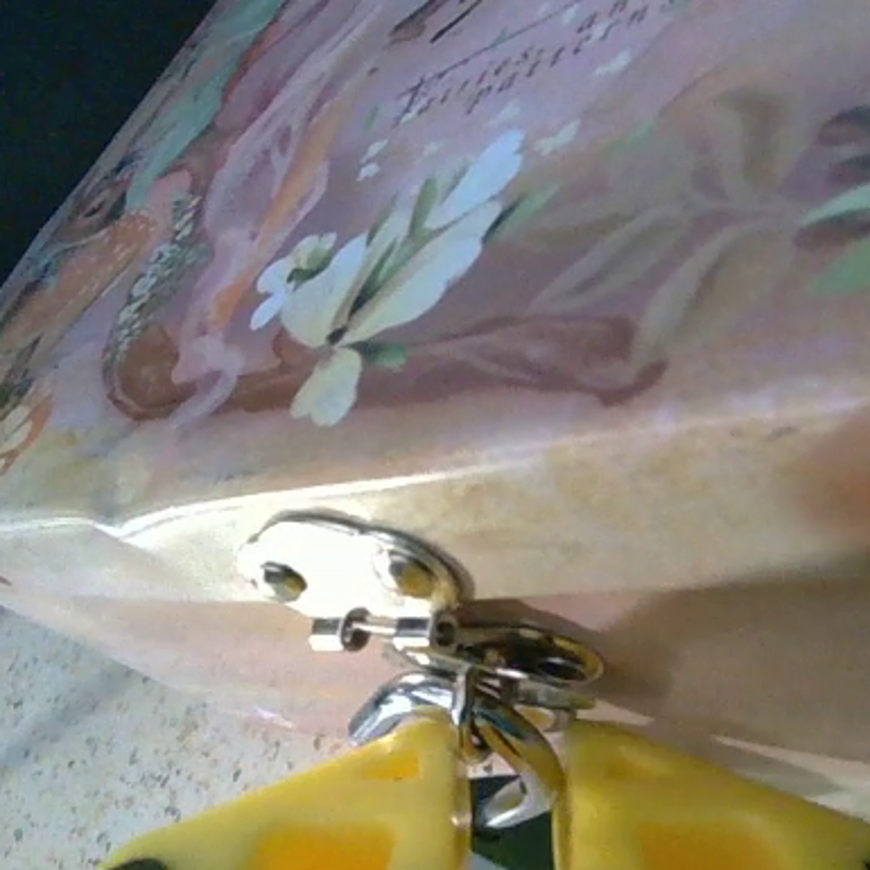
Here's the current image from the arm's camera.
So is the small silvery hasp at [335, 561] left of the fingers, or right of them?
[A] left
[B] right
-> [A] left
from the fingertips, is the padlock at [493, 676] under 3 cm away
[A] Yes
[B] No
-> [A] Yes
